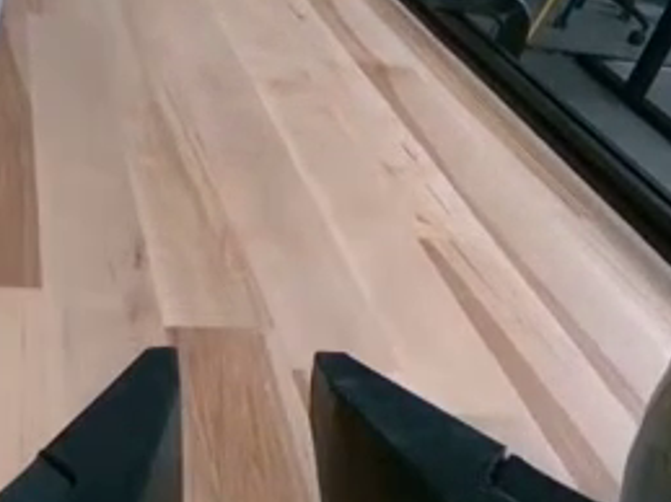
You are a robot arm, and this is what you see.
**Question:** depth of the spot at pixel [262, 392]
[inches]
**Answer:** The spot at pixel [262, 392] sits about 11.7 in away.

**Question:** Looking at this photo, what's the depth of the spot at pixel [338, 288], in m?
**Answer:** 0.364 m from the camera.

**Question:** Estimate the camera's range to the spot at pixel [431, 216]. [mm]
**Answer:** About 440 mm.

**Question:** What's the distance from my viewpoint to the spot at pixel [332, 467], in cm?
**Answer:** Maybe 9.7 cm.

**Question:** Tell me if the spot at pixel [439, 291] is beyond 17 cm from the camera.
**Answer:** Yep

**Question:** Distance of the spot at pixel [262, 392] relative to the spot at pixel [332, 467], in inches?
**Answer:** Close to 8.0 in.

